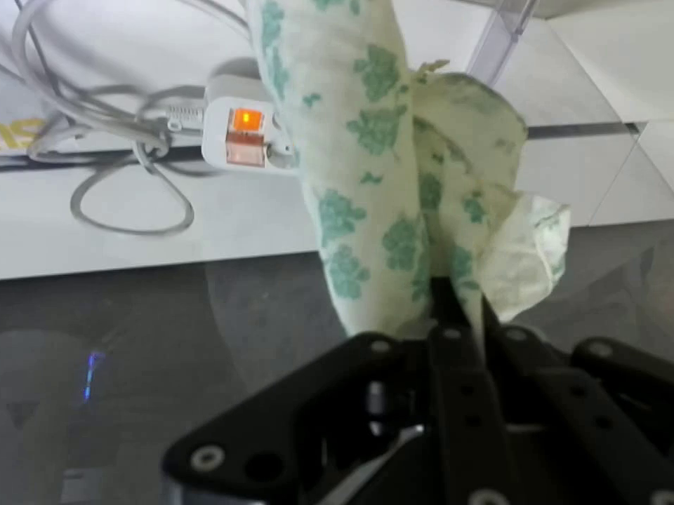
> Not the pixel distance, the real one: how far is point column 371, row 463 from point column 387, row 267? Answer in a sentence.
The direct distance between point column 371, row 463 and point column 387, row 267 works out to 56 mm.
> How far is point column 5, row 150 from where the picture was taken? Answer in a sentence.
In camera coordinates, point column 5, row 150 has a depth of 484 mm.
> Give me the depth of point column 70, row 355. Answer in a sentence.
Point column 70, row 355 lies at roughly 608 mm from the camera.
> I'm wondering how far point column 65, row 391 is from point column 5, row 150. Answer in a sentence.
The distance from point column 5, row 150 to point column 65, row 391 is 264 mm.
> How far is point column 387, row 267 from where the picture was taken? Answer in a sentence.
From the viewpoint of this photo, point column 387, row 267 is 151 mm away.
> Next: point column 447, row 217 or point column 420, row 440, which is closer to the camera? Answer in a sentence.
Looking at point column 447, row 217 and point column 420, row 440, the camera sits closer to point column 420, row 440.
